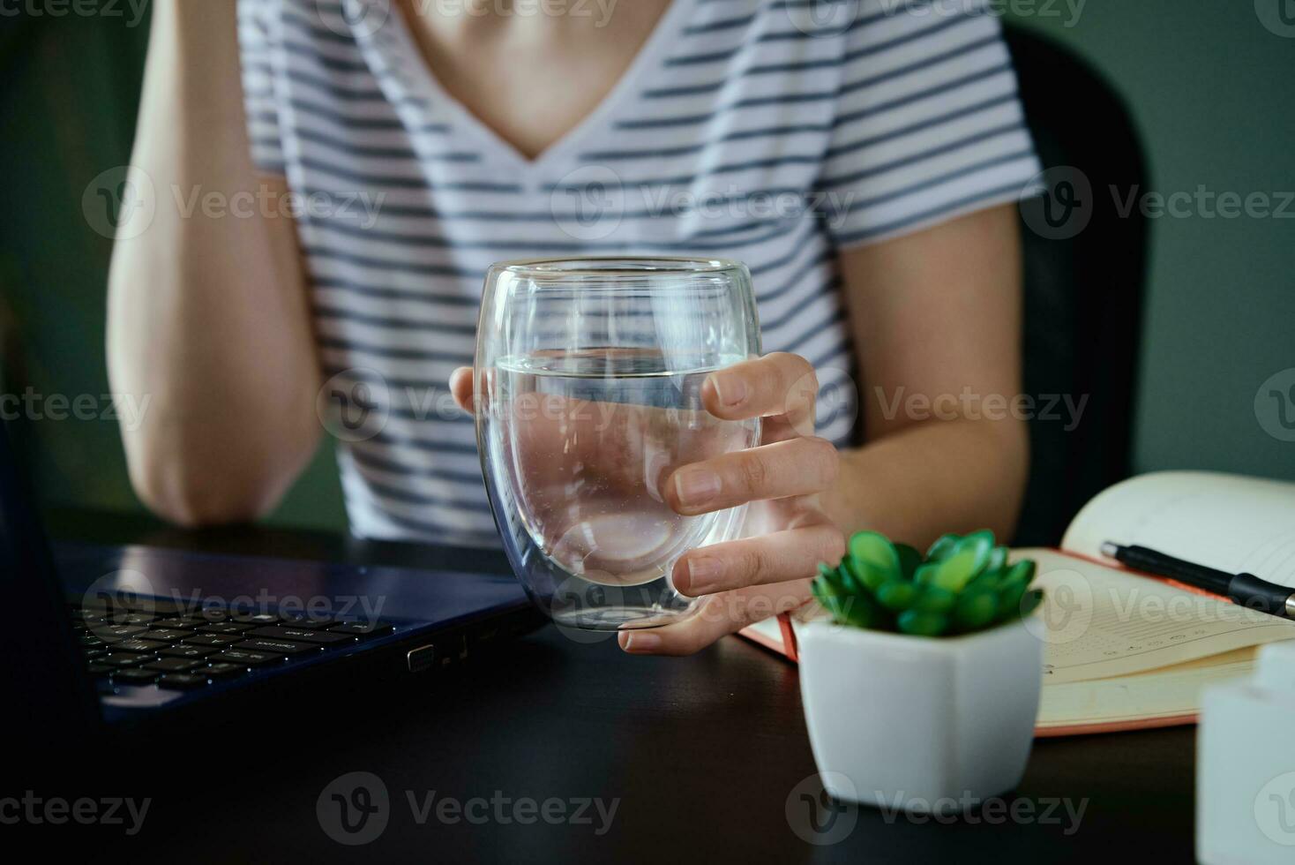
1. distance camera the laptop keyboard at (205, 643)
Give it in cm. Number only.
54.3
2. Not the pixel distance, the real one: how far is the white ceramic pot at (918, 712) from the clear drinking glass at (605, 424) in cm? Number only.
13.2
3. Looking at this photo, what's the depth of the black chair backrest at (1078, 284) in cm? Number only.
102.1
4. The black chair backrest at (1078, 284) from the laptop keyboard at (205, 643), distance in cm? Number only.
63.9
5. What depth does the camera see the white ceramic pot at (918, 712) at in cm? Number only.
45.7
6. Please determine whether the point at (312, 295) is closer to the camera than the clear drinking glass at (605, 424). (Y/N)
N
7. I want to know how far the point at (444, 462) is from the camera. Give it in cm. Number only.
98.9
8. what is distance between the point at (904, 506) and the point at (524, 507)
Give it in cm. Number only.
25.9
